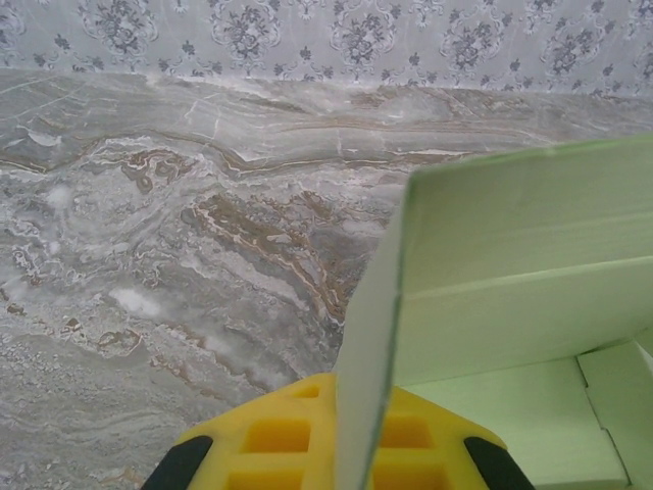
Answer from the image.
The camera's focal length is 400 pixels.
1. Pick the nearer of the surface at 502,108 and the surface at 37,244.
The surface at 37,244
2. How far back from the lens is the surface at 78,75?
Roughly 373 mm
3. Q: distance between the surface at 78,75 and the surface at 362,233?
Roughly 314 mm
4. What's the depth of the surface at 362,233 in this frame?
Roughly 286 mm
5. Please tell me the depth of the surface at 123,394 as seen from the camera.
Roughly 203 mm
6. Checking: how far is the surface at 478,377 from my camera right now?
Roughly 188 mm
